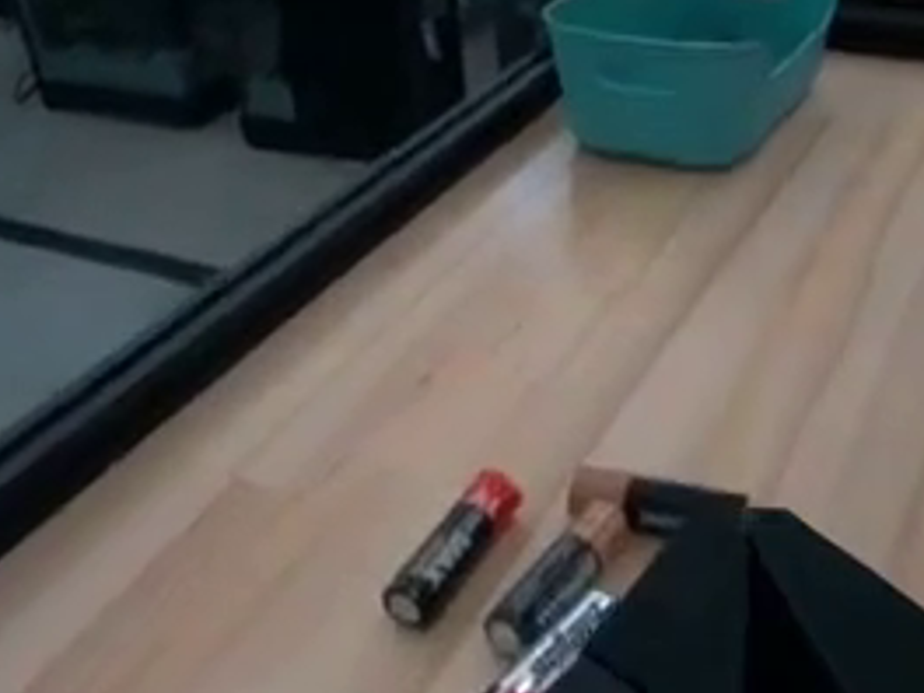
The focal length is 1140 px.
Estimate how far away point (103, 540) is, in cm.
31.2
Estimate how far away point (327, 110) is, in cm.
250.8
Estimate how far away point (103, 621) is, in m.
0.287
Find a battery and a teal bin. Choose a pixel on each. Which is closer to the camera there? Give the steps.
Battery: at (484, 512), depth ≈ 29.9 cm
Teal bin: at (645, 8), depth ≈ 57.9 cm
Compare the depths: 29.9 < 57.9
Closer to the camera: battery
